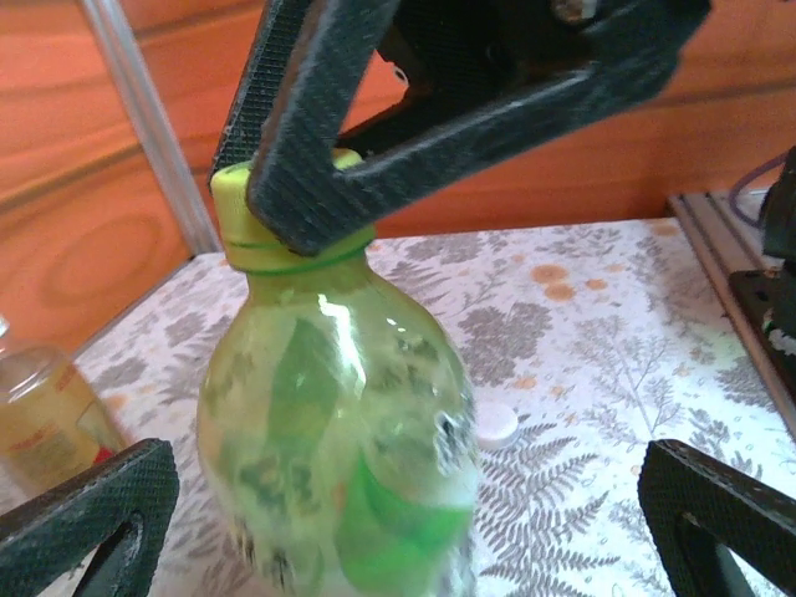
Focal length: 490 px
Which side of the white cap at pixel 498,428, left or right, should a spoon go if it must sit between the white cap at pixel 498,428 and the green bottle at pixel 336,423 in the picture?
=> left
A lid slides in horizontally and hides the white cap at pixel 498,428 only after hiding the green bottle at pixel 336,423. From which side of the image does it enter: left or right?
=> left
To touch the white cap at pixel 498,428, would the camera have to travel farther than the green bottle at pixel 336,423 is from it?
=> yes
